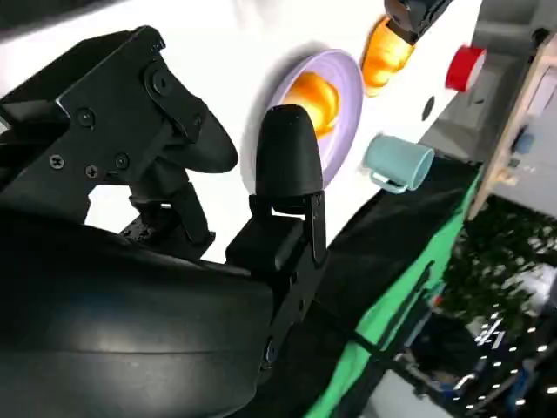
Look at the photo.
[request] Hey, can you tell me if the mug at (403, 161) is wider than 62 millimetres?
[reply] yes
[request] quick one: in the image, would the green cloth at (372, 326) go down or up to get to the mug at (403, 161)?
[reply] up
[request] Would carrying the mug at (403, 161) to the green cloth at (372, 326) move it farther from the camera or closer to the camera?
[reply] farther
